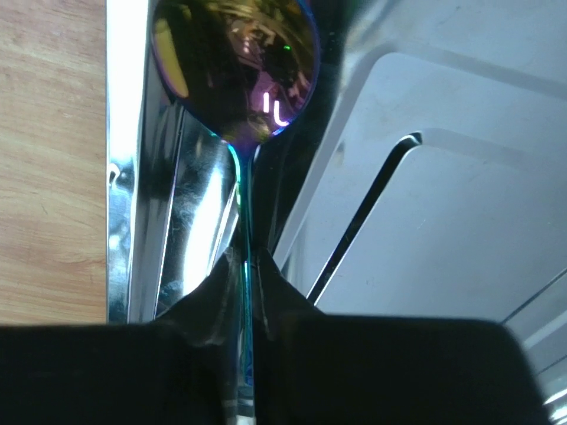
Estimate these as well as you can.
Question: The spot at pixel (126, 309) is how far from the camera? No need to be exact.
Answer: 6 inches

Question: The spot at pixel (4, 277) is how far from the camera? No need to be exact.
Answer: 6 inches

Question: The spot at pixel (230, 116) is how far from the camera? No need to be exact.
Answer: 4 inches

Question: The spot at pixel (485, 68) is how far from the camera? No need to be exact.
Answer: 4 inches

Question: The spot at pixel (18, 24) is how far from the camera? No need to be exact.
Answer: 4 inches

Question: The spot at pixel (459, 209) is how far from the camera? No need to be exact.
Answer: 5 inches

